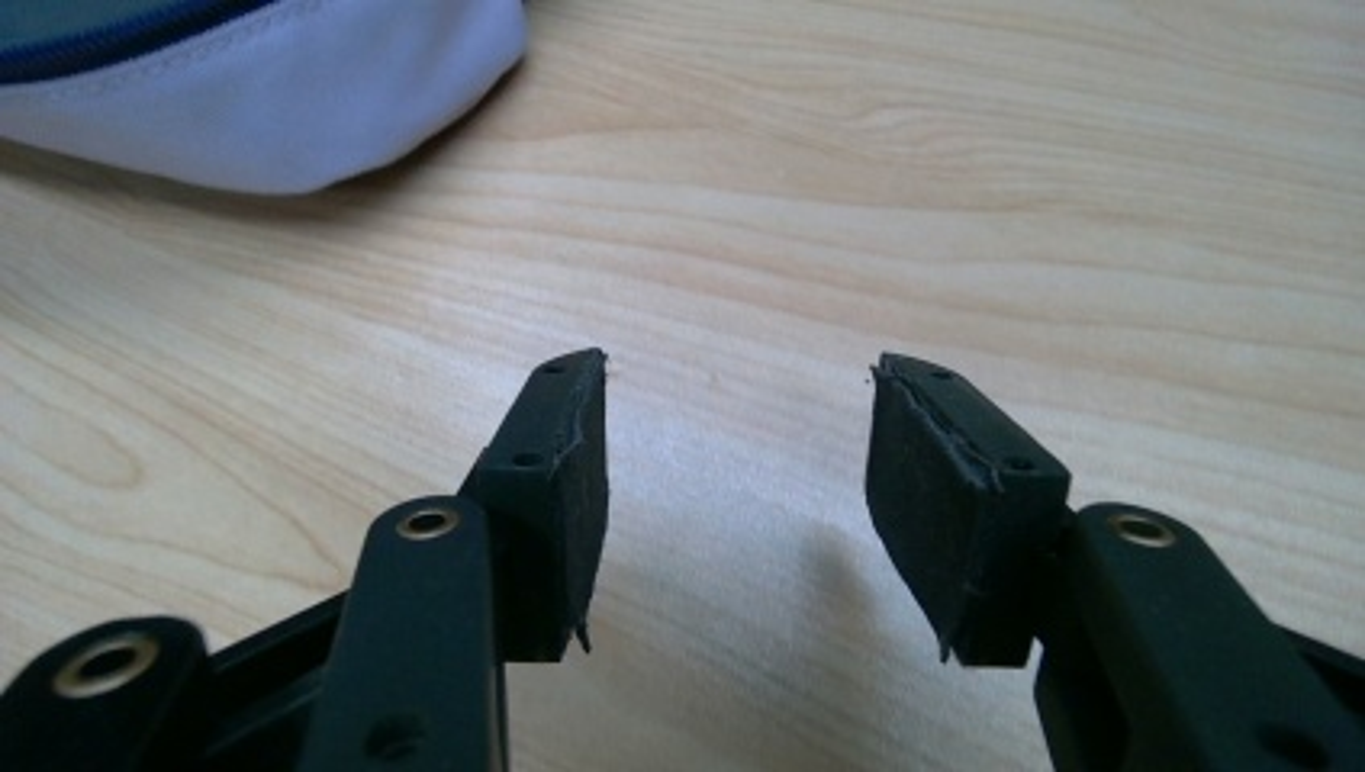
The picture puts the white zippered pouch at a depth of 13 centimetres.
